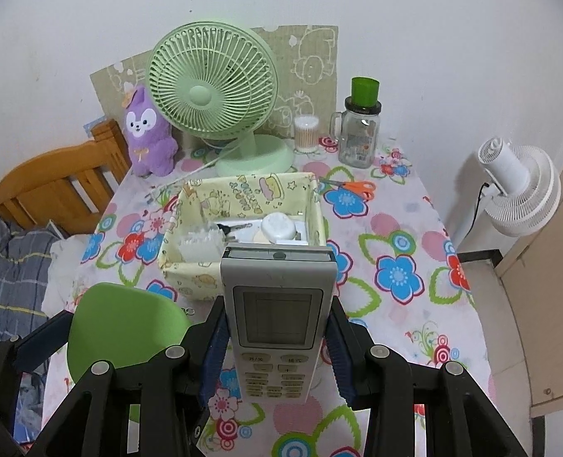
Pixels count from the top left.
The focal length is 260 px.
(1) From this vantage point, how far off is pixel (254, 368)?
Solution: about 12.0 cm
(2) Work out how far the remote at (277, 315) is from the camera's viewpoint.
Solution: about 10.3 cm
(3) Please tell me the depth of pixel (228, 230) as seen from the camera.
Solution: about 42.0 cm
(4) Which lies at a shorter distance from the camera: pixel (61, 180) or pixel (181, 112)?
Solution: pixel (181, 112)
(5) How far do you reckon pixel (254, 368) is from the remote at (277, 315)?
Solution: about 4.2 cm
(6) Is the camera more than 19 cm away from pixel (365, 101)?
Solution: yes
